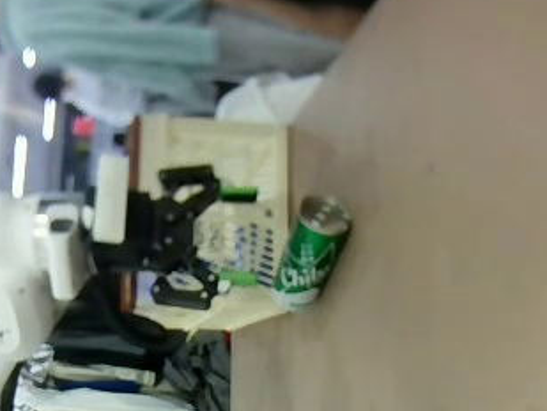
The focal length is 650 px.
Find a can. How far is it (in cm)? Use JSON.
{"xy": [321, 231], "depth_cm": 61.0}
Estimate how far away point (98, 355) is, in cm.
207.3
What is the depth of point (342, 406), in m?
0.629
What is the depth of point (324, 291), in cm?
70.3
